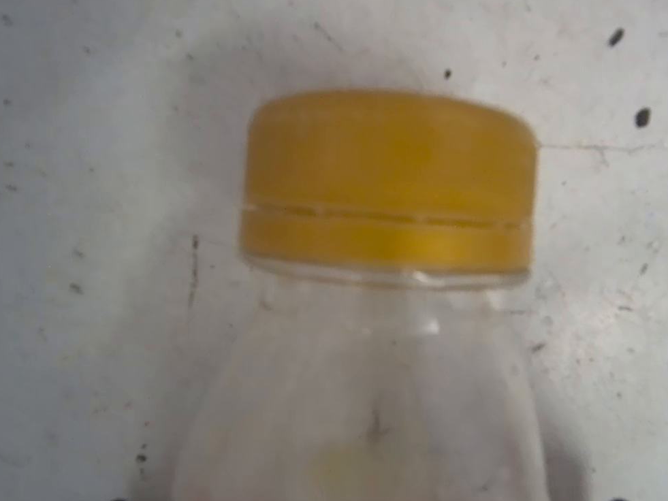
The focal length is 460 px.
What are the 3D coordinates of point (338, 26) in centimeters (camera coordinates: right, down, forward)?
(0.1, -3.8, 8.4)

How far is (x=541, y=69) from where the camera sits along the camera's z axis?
0.275 feet

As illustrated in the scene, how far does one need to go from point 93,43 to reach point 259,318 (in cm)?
5.5

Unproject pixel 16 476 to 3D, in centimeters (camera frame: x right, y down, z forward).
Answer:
(-6.5, 4.4, 9.9)

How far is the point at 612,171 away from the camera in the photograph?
0.086 meters

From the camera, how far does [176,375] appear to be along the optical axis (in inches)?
3.73

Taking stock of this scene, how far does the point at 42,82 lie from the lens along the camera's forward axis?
88 mm

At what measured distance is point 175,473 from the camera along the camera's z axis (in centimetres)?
9.8

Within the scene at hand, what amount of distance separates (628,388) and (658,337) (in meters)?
0.012

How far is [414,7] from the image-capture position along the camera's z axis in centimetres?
8.3

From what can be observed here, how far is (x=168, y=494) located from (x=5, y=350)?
4.2 cm

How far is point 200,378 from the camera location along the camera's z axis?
9.5cm

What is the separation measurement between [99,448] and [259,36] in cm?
8.2

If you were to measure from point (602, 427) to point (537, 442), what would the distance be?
0.58 inches

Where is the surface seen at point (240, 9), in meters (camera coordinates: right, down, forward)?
(-0.016, -0.040, 0.085)

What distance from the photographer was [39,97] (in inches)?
3.48

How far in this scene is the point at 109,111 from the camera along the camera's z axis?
0.289 feet

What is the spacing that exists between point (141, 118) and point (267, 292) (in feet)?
0.123
